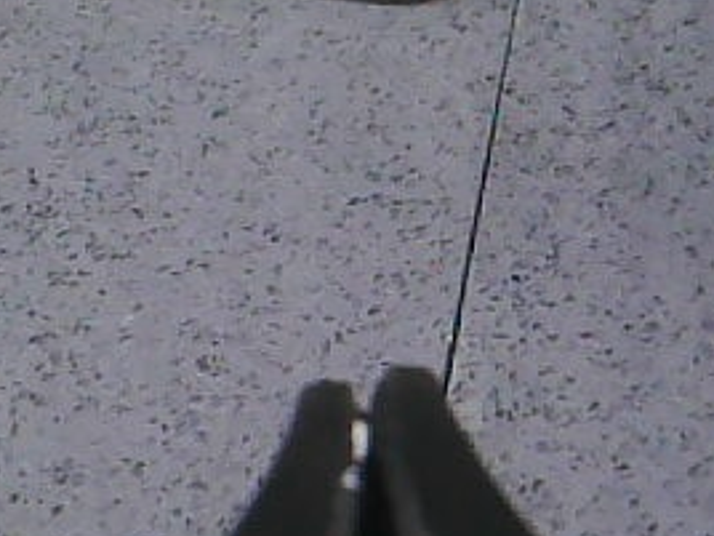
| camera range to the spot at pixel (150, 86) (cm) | 37 |
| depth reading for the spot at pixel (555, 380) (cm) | 30 |
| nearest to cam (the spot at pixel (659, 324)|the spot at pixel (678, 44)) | spot at pixel (659, 324) |
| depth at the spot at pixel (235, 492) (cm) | 29 |
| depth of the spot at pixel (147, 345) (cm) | 32 |
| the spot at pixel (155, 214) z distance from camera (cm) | 34 |
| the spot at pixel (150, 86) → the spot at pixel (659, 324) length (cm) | 16 |
